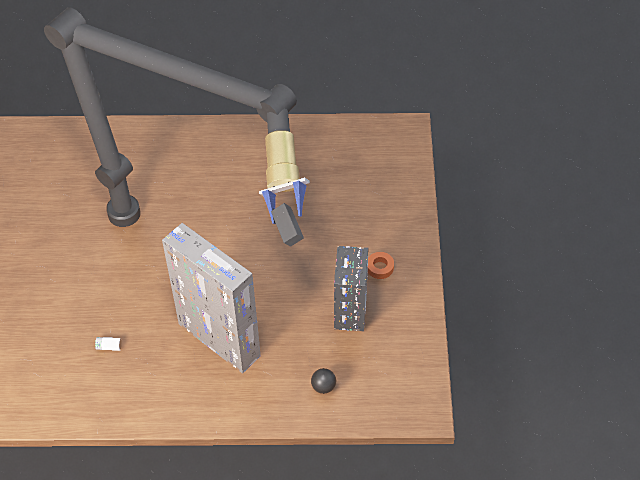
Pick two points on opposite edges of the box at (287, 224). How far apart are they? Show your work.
Physical span: about 7.9 cm
Opposite edges: (279, 206), (295, 243)
Span in the image = sqrt((295 - 279)^2 + (243 - 206)^2) = 40 px
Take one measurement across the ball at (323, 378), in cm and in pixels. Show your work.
Physical span: about 5.0 cm
Opposite edges: (323, 368), (323, 393)
Span in the image = 393 - 368 = 25 px
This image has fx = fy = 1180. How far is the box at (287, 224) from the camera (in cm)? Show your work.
Distance = focal length * physical span / span in the image = 1180 * 7.9 / 40 = 233.1 cm
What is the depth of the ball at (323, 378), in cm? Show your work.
Distance = focal length * physical span / span in the image = 1180 * 5.0 / 25 = 236.0 cm
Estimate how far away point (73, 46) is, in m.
2.27
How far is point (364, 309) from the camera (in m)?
2.43
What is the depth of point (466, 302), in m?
3.58
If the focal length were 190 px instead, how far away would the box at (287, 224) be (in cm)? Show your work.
Distance = focal length * physical span / span in the image = 190 * 7.9 / 40 = 37.5 cm
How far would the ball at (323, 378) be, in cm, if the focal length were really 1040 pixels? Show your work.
Distance = focal length * physical span / span in the image = 1040 * 5.0 / 25 = 208.0 cm
